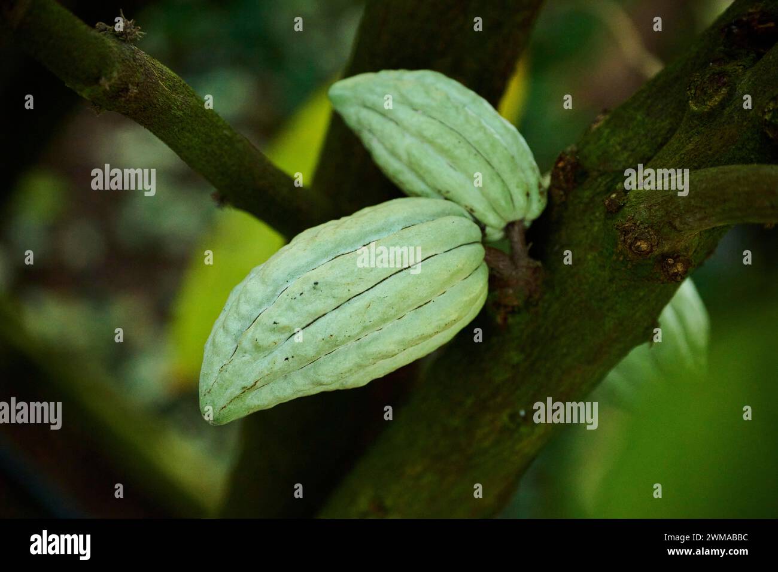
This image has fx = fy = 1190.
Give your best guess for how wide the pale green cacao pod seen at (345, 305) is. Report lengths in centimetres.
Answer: The physical width of the pale green cacao pod seen at (345, 305) comes out to 7.4 centimetres.
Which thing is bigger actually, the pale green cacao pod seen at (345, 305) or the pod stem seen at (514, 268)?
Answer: When sizing up the pale green cacao pod seen at (345, 305) and the pod stem seen at (514, 268), the larger one is the pale green cacao pod.
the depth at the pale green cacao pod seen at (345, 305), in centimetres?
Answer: From the look of it, the pale green cacao pod seen at (345, 305) is 53.9 centimetres from the camera.
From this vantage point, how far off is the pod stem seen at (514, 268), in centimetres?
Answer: The pod stem seen at (514, 268) lies at roughly 59.3 centimetres from the camera.
